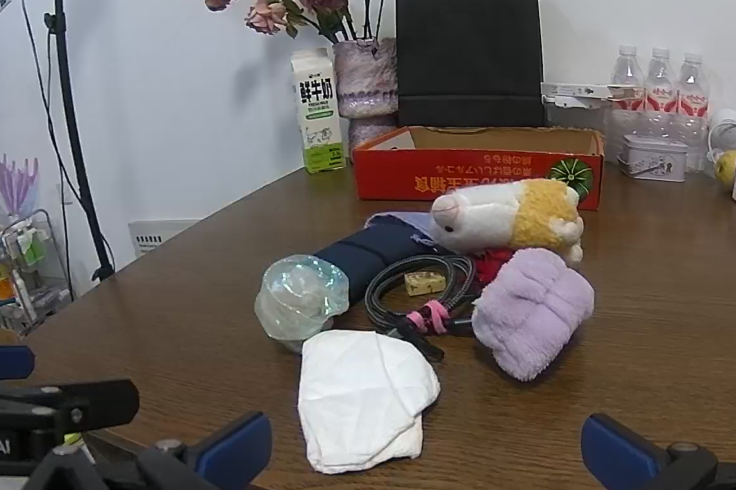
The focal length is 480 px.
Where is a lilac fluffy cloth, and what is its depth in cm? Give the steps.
Position in the image: (532, 313)
Endpoints: (492, 280), (567, 343)
Size in the image = √((567 - 492)² + (343 - 280)²) = 98 px
True size ≈ 5.6 cm
Depth = focal length × true size / size in the image = 480 × 5.6 / 98 = 27.4 cm
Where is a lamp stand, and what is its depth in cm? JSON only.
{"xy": [67, 84], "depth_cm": 68.2}
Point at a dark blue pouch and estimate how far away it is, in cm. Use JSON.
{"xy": [363, 252], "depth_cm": 40.5}
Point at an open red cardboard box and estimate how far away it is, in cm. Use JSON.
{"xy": [471, 168], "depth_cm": 58.1}
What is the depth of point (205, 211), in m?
1.183
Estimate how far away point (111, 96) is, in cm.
109.0
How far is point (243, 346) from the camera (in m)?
0.339
